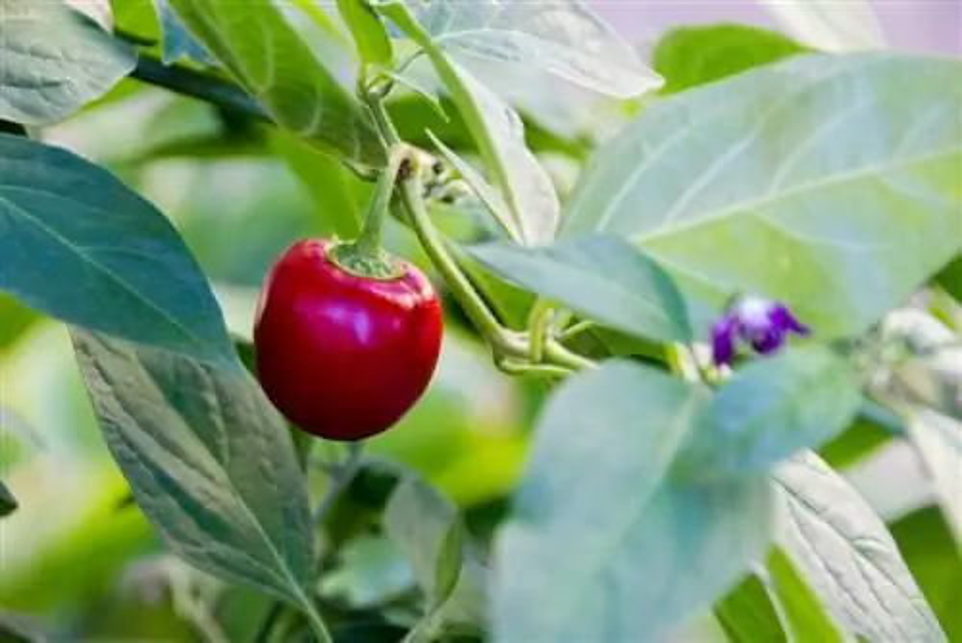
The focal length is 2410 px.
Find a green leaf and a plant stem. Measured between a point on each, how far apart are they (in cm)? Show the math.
Green leaf: at (204, 462), depth ≈ 34.0 cm
Plant stem: at (455, 272), depth ≈ 30.7 cm
Gap in the image plane ≈ 4.4 cm
Depth gap = 34.0 − 30.7 = 3.3 cm
Total distance = √(gap in the image plane² + depth gap²) = √(4.4² + 3.3²) = 5.5 cm
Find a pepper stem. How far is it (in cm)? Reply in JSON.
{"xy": [374, 224], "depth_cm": 31.7}
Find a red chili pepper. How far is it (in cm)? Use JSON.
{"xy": [345, 341], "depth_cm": 32.0}
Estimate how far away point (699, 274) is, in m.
0.265
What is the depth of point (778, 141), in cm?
26.7
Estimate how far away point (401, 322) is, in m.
0.324
